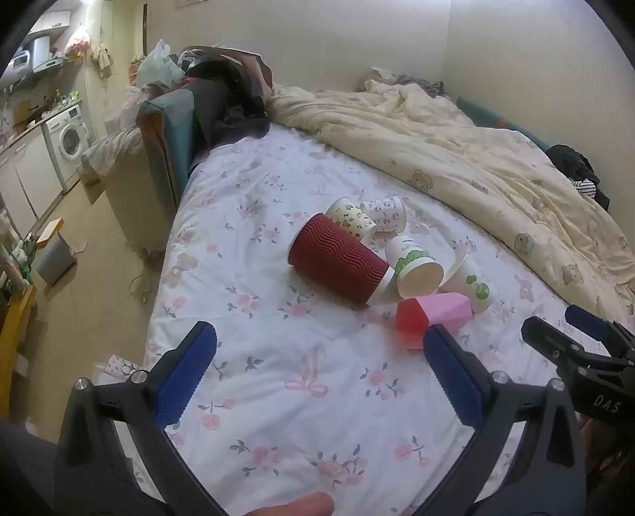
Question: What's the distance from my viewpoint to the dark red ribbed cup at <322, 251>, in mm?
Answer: Approx. 301 mm

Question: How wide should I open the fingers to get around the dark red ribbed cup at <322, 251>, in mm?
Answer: Approx. 73 mm

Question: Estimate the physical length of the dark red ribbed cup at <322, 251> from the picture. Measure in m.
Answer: Approx. 0.120 m

